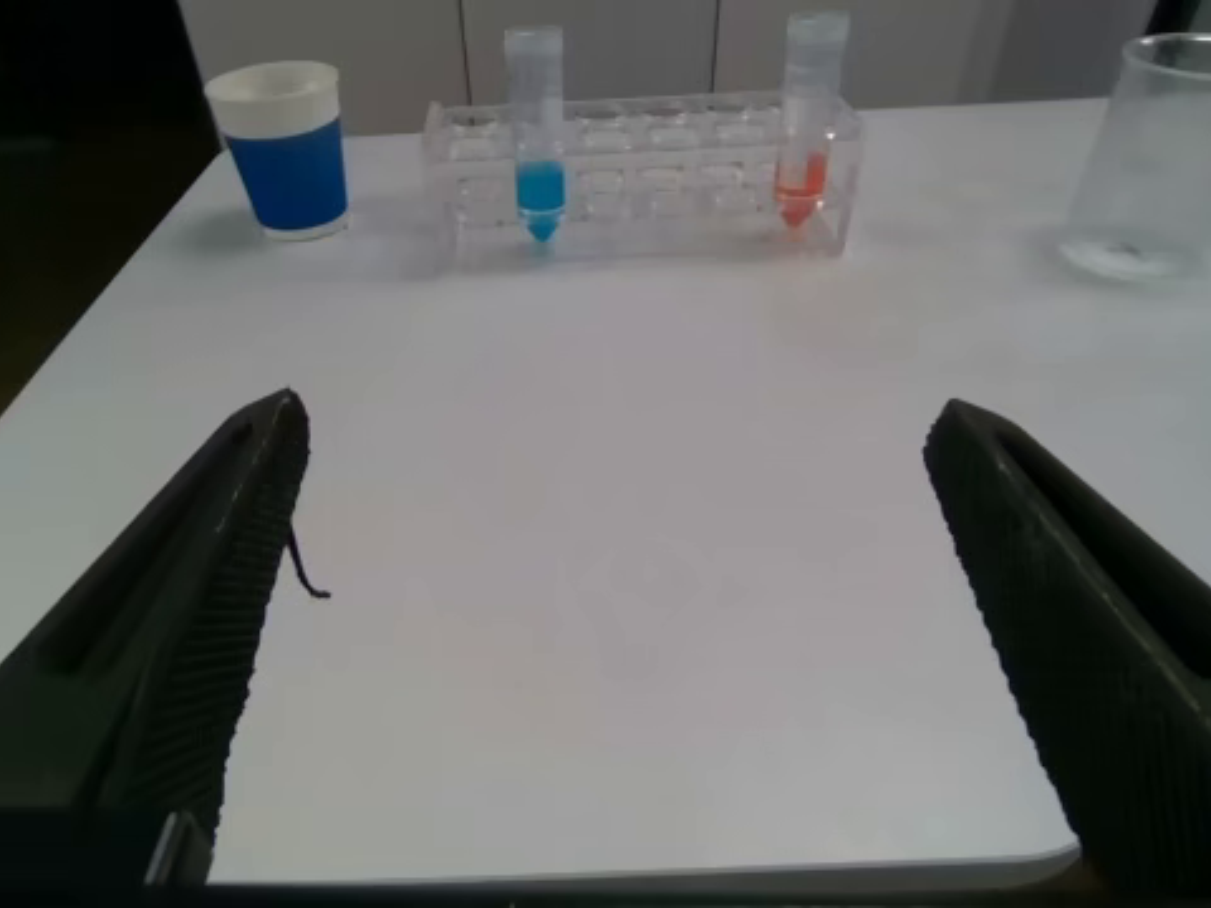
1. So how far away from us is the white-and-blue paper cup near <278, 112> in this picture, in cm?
46.3 cm.
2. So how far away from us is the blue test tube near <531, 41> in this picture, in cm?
41.8 cm.
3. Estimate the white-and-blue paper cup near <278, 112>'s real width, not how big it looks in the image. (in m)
I'd say 0.063 m.
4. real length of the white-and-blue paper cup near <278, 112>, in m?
It comes to about 0.105 m.
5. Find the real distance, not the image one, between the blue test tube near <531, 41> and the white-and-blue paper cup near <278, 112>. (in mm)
Just about 152 mm.
